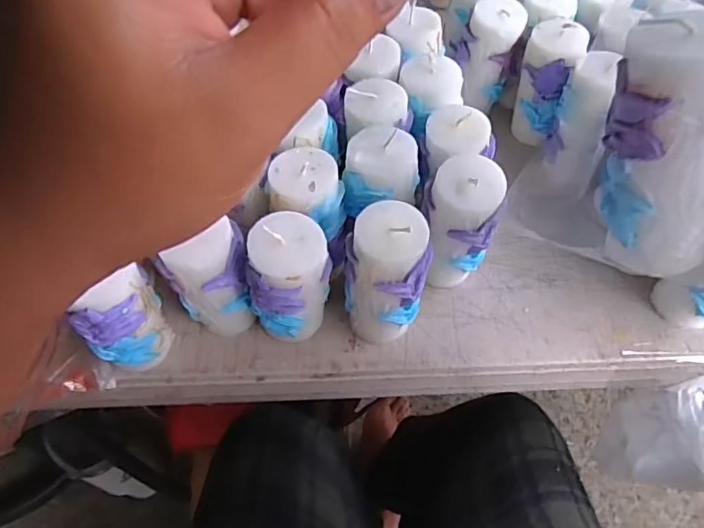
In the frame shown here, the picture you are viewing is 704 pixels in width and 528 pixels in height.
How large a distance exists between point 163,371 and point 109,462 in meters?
0.529

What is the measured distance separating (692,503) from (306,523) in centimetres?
90.5

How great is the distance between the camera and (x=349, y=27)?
11.7cm

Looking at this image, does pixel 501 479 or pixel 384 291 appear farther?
pixel 501 479

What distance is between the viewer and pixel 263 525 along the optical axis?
481 millimetres

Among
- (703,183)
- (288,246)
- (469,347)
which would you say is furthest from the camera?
(469,347)

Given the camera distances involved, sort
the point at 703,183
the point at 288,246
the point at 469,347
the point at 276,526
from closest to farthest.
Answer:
the point at 703,183 < the point at 288,246 < the point at 469,347 < the point at 276,526

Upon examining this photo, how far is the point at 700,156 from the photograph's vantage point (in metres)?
0.208

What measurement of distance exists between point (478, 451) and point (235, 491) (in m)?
0.243

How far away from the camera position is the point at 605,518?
1012 mm

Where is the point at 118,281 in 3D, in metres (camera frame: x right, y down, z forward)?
(-0.136, 0.011, 0.323)

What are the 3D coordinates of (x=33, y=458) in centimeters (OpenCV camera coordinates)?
(-63.3, 38.9, 111.1)

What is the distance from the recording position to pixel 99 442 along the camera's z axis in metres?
0.830

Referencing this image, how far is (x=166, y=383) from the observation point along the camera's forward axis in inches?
15.91

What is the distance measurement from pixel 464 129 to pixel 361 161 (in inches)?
3.09

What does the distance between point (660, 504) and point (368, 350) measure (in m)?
0.923

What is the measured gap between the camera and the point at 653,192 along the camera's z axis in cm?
22.4

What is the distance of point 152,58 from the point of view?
10.6cm

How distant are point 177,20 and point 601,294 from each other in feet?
1.305

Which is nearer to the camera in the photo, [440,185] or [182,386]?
[440,185]

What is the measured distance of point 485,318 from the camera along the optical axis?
1.365 ft

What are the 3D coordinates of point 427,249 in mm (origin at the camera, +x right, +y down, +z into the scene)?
(47, -9, 335)

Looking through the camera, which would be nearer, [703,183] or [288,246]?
[703,183]
